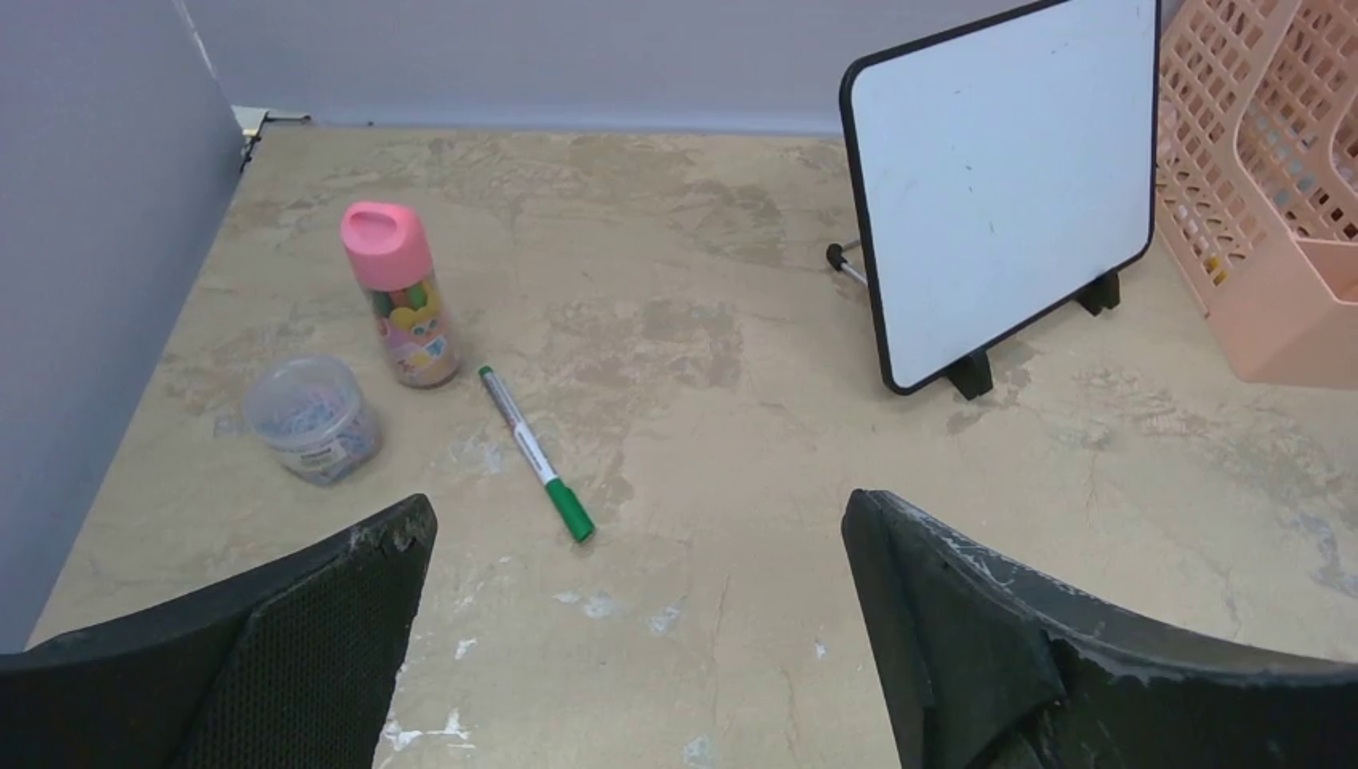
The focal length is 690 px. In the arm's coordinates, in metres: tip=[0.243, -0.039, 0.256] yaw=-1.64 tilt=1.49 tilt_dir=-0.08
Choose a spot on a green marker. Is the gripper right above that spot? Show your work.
Green marker: at (562, 497)
Spot straight below the gripper: (630, 740)
Error right in the picture ≈ -0.046 m
Error up in the picture ≈ 0.127 m
Picture right, in the arm's axes = (cos(yaw), sin(yaw)) = (cos(-1.64), sin(-1.64)) = (-0.069, -0.998)
Picture up, in the arm's axes = (-sin(yaw), cos(yaw)) = (0.998, -0.069)
Move = error right × picture right + error up × picture up = -0.046 × (-0.069, -0.998) + 0.127 × (0.998, -0.069) = (0.130, 0.037) m
Goal = tip + move = (0.243, -0.039) + (0.130, 0.037) = (0.373, -0.002) m
Length of the move = √(0.130² + 0.037²) = 0.135 m
Lined up (within 0.02 m)? 0.135 ≥ 0.02, so no
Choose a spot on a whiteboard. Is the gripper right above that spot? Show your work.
Whiteboard: at (996, 112)
Spot straight below the gripper: (630, 740)
Error right in the picture ≈ 0.211 m
Error up in the picture ≈ 0.327 m
Picture right, in the arm's axes = (cos(yaw), sin(yaw)) = (cos(-1.64), sin(-1.64)) = (-0.069, -0.998)
Picture up, in the arm's axes = (-sin(yaw), cos(yaw)) = (0.998, -0.069)
Move = error right × picture right + error up × picture up = 0.211 × (-0.069, -0.998) + 0.327 × (0.998, -0.069) = (0.312, -0.233) m
Goal = tip + move = (0.243, -0.039) + (0.312, -0.233) = (0.555, -0.272) m
Length of the move = √(0.312² + (-0.233)²) = 0.389 m
Lined up (within 0.02 m)? 0.389 ≥ 0.02, so no
